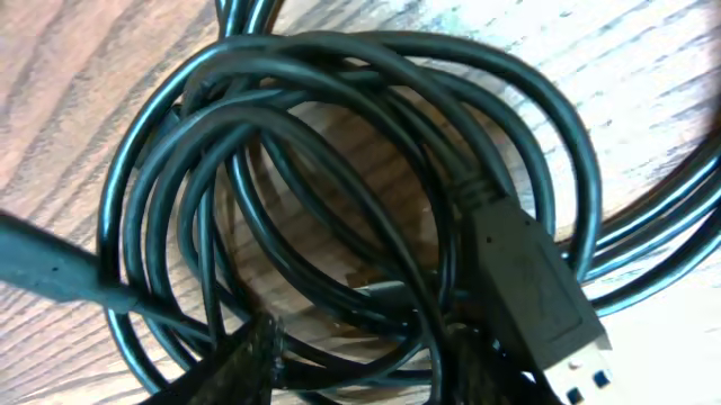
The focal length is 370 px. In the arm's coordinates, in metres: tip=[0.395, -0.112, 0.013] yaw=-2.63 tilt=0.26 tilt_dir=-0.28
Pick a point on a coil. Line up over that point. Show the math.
Coil: pixel (148, 169)
Spot straight below the gripper: (362, 320)
Error right in the picture ~ -0.052 m
Error up in the picture ~ 0.042 m
Picture right, in the arm's axes = (cos(yaw), sin(yaw)) = (cos(-2.63), sin(-2.63)) = (-0.872, -0.490)
Picture up, in the arm's axes = (-sin(yaw), cos(yaw)) = (0.490, -0.872)
Move = error right * picture right + error up * picture up = -0.052 * (-0.872, -0.490) + 0.042 * (0.490, -0.872) = (0.066, -0.011) m
New position = tip + move = (0.395, -0.112) + (0.066, -0.011) = (0.461, -0.123) m
Distance to move = sqrt(0.066**2 + (-0.011)**2) = 0.067 m
Lined up before moving (within 0.02 m)? 0.067 >= 0.02, so no
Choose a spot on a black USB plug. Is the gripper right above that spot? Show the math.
Black USB plug: pixel (527, 280)
Spot straight below the gripper: (362, 320)
Error right in the picture ~ 0.036 m
Error up in the picture ~ 0.025 m
Picture right, in the arm's axes = (cos(yaw), sin(yaw)) = (cos(-2.63), sin(-2.63)) = (-0.872, -0.490)
Picture up, in the arm's axes = (-sin(yaw), cos(yaw)) = (0.490, -0.872)
Move = error right * picture right + error up * picture up = 0.036 * (-0.872, -0.490) + 0.025 * (0.490, -0.872) = (-0.019, -0.039) m
New position = tip + move = (0.395, -0.112) + (-0.019, -0.039) = (0.376, -0.151) m
Distance to move = sqrt((-0.019)**2 + (-0.039)**2) = 0.043 m
Lined up (within 0.02 m)? 0.043 >= 0.02, so no
